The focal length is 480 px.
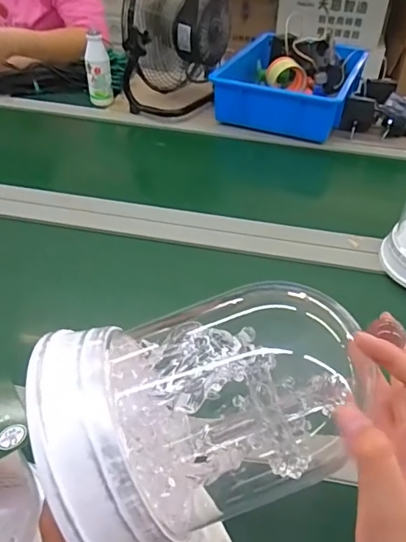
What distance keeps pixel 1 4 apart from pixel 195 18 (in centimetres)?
58.5

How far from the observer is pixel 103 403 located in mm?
243

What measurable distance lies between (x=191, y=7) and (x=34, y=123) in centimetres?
81.9

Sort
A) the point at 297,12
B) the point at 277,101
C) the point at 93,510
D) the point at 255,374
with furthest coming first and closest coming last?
1. the point at 297,12
2. the point at 277,101
3. the point at 255,374
4. the point at 93,510

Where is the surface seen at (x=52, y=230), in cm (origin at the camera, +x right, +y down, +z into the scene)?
(-46.2, -12.1, 152.5)

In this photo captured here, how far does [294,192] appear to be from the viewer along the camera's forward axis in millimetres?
1065

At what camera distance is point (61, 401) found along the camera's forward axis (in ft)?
0.795

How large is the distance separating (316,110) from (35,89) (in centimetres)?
59.9

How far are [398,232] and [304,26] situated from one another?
232.1 cm

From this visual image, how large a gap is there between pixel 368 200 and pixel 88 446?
905 mm

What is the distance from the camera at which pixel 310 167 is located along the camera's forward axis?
1.029 m

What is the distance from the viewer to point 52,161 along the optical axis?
1769mm

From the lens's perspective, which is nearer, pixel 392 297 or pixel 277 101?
pixel 392 297

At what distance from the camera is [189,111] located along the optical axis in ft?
3.491

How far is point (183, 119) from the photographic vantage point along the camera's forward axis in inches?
41.91

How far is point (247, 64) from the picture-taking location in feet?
3.642

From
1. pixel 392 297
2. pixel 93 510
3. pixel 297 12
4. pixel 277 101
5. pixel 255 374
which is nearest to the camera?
pixel 93 510

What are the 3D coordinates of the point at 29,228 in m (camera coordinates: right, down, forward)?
(-0.512, -0.124, 1.466)

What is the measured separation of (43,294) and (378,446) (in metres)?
1.511

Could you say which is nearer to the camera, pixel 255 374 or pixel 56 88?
pixel 255 374

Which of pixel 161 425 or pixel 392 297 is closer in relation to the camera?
pixel 161 425

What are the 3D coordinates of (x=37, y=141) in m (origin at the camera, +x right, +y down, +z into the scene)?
(-0.544, -0.424, 1.653)

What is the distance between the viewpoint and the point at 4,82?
107.3 centimetres
